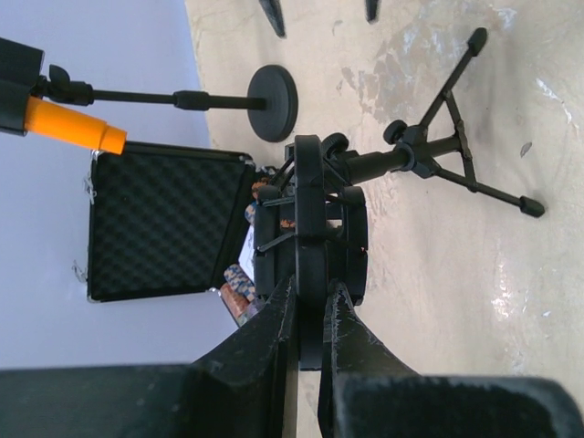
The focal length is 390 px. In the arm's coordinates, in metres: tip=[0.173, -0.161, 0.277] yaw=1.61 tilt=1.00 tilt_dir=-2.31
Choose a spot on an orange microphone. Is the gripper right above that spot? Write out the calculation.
Orange microphone: pixel (57, 122)
Where the gripper would land: (354, 273)
Gap right in the picture ≈ -0.346 m
Gap up in the picture ≈ 0.068 m
Picture right, in the arm's axes = (cos(yaw), sin(yaw)) = (cos(1.61), sin(1.61)) = (-0.039, 0.999)
Picture up, in the arm's axes = (-sin(yaw), cos(yaw)) = (-0.999, -0.039)
Move = gap right × picture right + gap up × picture up = -0.346 × (-0.039, 0.999) + 0.068 × (-0.999, -0.039) = (-0.054, -0.348) m
Target = tip + move = (0.173, -0.161) + (-0.054, -0.348) = (0.119, -0.509) m
Distance to move = √((-0.054)² + (-0.348)²) = 0.352 m
Lined up (within 0.02 m)? 0.352 ≥ 0.02, so no
